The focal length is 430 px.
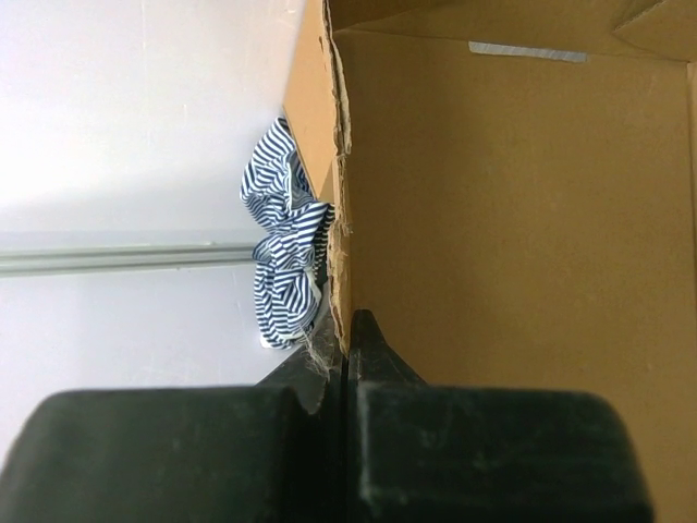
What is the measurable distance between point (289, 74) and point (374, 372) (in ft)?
1.768

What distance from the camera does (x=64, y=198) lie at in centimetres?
60.4

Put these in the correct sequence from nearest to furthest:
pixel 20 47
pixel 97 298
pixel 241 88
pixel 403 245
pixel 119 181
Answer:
pixel 403 245, pixel 20 47, pixel 241 88, pixel 119 181, pixel 97 298

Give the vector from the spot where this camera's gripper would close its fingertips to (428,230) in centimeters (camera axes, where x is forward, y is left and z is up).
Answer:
(3.1, -3.5, 3.1)

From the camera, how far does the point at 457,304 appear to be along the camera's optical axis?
18.4 cm

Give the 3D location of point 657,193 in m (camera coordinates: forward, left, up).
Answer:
(0.206, -0.150, 0.034)

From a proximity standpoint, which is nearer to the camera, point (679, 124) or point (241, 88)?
point (679, 124)

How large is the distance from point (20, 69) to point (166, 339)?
1.305 ft

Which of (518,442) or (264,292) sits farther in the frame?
(264,292)

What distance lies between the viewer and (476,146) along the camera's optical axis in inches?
7.22

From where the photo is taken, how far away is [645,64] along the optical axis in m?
0.202

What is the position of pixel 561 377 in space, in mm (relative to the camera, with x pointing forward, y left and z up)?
(193, -97, -52)

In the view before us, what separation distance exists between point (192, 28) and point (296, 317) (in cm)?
40.0

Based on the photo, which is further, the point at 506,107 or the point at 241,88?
the point at 241,88

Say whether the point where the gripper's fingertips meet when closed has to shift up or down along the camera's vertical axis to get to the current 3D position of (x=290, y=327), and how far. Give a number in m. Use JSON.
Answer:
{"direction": "down", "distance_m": 0.084}

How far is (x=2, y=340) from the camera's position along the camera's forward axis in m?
0.590

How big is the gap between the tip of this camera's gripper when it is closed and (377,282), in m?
0.031

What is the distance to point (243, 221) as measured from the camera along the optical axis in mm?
750

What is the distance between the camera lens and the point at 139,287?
27.73 inches

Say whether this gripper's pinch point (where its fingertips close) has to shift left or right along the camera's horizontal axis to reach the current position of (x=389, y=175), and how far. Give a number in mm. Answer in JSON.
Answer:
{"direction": "right", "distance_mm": 19}

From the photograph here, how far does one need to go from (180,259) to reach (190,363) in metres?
0.187

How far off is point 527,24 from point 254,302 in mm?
657

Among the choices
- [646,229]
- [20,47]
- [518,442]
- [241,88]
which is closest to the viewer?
[518,442]

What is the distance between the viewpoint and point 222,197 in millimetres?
691

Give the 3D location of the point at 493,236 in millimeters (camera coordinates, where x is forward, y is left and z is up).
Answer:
(186, -63, 12)

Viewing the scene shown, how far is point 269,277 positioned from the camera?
0.658m

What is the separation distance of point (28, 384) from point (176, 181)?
1.121ft
